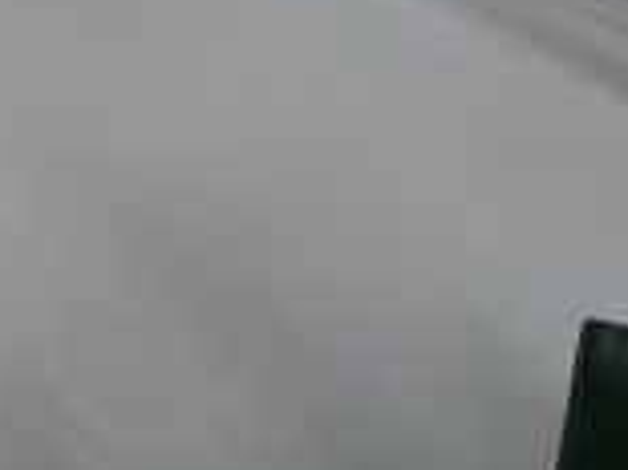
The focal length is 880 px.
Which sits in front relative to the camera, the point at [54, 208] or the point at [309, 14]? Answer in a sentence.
Between the point at [54, 208] and the point at [309, 14], the one more in the foreground is the point at [54, 208].

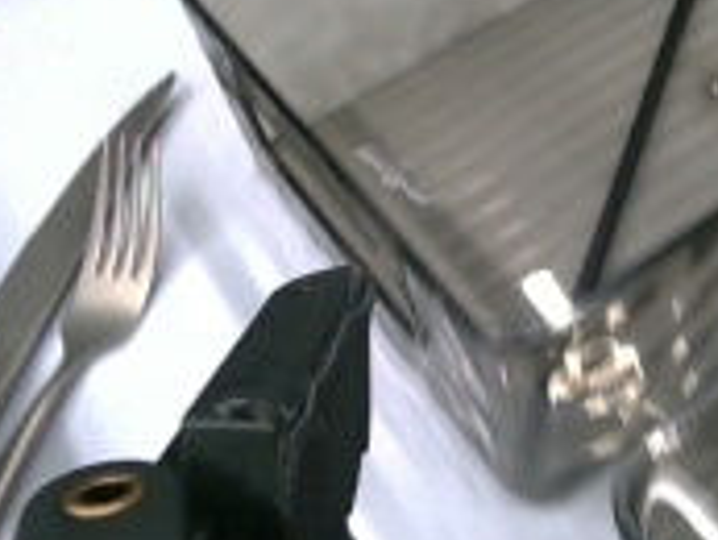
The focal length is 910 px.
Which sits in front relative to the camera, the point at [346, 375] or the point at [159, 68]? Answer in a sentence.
Between the point at [346, 375] and the point at [159, 68], the one more in the foreground is the point at [346, 375].

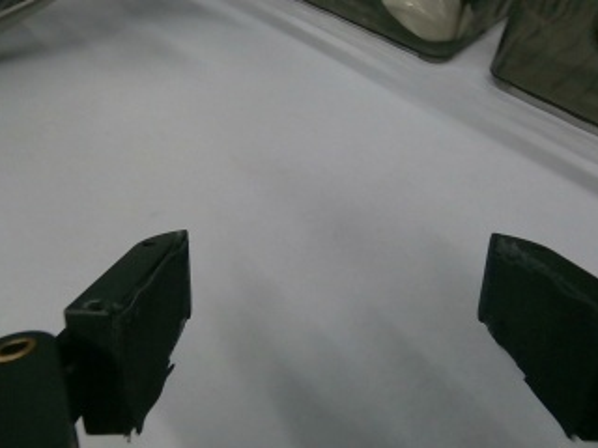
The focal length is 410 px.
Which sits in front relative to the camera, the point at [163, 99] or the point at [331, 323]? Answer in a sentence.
Between the point at [163, 99] and the point at [331, 323], the one more in the foreground is the point at [331, 323].

